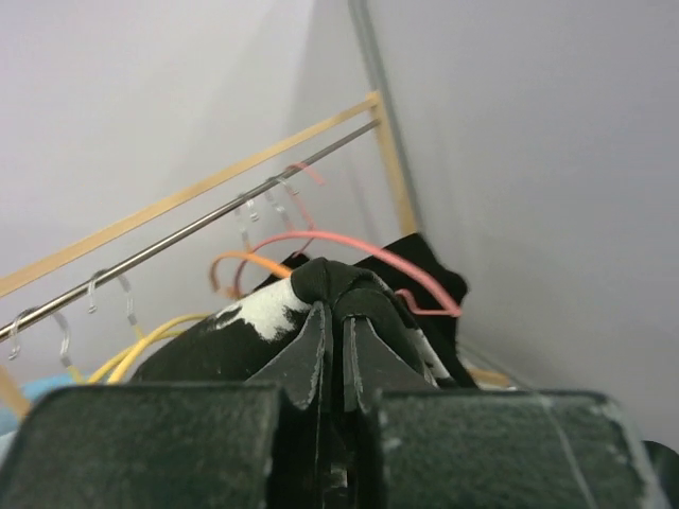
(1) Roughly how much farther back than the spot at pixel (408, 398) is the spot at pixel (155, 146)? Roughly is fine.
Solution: ~69 cm
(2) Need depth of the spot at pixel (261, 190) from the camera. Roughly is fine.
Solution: ~50 cm
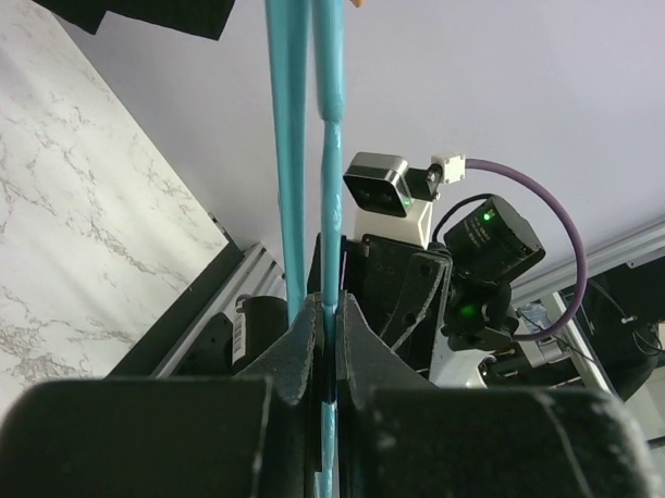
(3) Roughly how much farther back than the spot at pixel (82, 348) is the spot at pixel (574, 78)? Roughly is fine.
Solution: ~18 cm
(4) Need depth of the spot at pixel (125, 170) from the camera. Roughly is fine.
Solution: ~55 cm
